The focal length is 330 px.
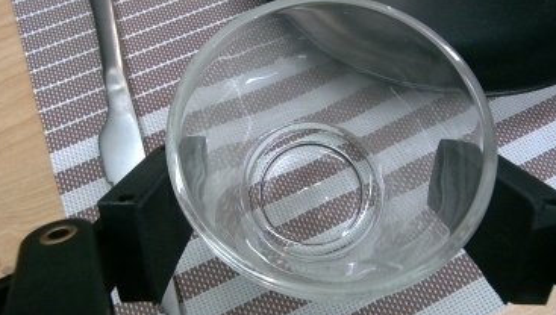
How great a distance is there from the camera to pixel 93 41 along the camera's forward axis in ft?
0.608

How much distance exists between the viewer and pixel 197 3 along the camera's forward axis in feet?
0.622

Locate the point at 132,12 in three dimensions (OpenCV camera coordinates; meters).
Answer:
(-0.084, -0.084, 0.190)

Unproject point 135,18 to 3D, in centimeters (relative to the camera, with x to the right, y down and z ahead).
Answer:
(-8.2, -8.0, 18.9)

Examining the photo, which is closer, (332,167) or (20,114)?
(332,167)

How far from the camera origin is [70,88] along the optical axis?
0.177 m

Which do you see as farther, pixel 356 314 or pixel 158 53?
pixel 158 53

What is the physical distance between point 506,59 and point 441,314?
0.402ft

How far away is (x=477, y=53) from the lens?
6.27 inches

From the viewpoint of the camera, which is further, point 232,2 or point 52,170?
point 232,2

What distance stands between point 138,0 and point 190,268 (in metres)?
0.154

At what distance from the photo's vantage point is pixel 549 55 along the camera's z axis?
0.496 ft

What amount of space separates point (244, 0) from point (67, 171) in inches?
5.16

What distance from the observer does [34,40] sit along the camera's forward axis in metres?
0.188

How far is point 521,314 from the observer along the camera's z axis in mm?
136

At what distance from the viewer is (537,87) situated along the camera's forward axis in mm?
140

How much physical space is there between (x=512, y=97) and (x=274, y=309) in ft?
0.514

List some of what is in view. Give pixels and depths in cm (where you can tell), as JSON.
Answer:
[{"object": "clear empty glass", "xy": [332, 149]}, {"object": "silver utensil", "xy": [115, 103], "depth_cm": 17.0}, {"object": "striped placemat", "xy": [544, 126], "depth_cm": 15.8}, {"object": "black plate", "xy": [459, 18], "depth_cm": 17.1}]
